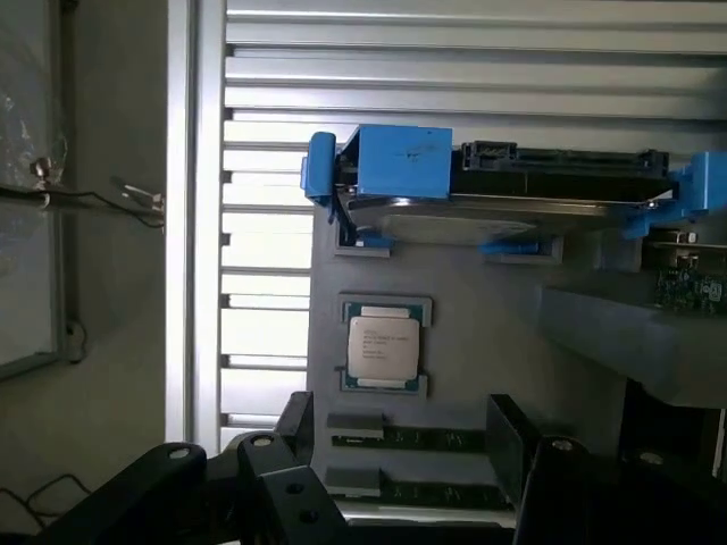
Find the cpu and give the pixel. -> [384, 345]
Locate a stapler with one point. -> The camera can't see the stapler from here.
